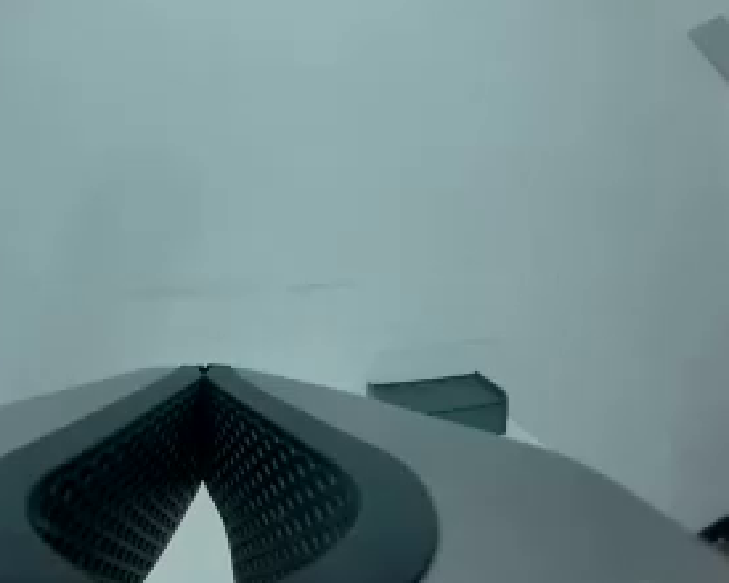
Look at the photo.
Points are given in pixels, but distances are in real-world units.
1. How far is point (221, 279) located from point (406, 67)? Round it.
61 cm
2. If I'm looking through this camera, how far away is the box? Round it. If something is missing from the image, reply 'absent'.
78 cm
